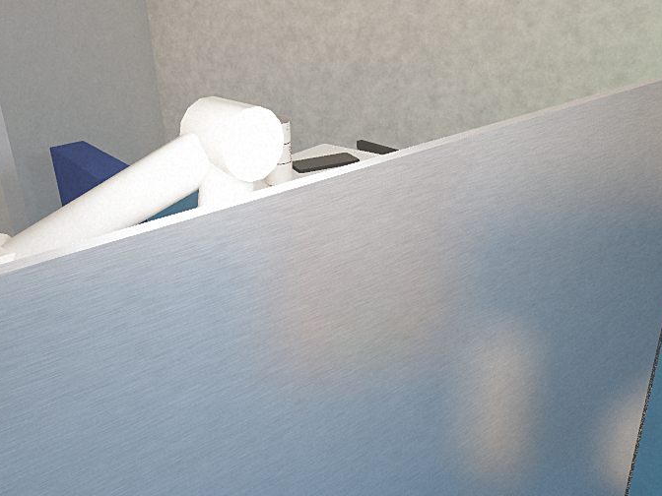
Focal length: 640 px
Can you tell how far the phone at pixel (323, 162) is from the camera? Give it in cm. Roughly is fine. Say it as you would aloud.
One hundred forty centimetres.
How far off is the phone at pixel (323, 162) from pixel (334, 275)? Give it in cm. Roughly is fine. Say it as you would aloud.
Sixty-nine centimetres.
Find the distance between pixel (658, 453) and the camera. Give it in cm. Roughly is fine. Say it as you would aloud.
Two hundred eighteen centimetres.
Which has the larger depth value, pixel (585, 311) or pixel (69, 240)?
Pixel (585, 311).
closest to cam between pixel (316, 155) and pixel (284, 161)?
Pixel (284, 161).
